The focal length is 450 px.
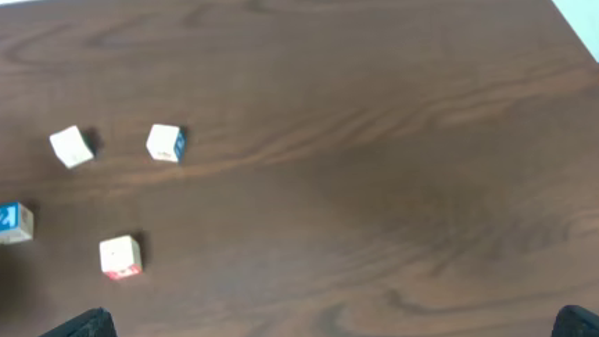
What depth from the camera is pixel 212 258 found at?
1.579 ft

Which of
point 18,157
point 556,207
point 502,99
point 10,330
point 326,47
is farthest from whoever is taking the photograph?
point 326,47

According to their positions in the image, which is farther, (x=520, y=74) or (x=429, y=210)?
(x=520, y=74)

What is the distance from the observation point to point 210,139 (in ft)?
1.823

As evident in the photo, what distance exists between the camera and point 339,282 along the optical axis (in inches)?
18.39

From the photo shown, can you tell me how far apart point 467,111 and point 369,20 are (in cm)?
20.3

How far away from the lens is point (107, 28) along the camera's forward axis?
25.58 inches

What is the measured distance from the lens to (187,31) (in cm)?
64.7

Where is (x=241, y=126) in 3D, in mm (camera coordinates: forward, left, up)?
(565, 70, 51)

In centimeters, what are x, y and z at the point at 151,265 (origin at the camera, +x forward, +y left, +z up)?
(47.9, 15.4, -10.2)

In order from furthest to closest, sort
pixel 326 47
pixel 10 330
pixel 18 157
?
pixel 326 47 > pixel 18 157 > pixel 10 330

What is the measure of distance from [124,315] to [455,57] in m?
0.523

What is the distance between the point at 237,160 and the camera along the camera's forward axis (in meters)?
0.541

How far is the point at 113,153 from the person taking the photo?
548 mm

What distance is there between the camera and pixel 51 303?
461mm

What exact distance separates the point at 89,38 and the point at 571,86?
668mm

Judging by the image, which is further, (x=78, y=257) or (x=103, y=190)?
(x=103, y=190)

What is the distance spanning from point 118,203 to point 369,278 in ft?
0.951

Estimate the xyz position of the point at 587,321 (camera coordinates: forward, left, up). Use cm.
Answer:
(7.8, -5.3, -2.8)

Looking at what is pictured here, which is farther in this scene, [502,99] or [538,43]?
[538,43]

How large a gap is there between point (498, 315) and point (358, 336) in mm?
147

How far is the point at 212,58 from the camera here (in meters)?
0.620

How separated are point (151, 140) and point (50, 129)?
143 millimetres
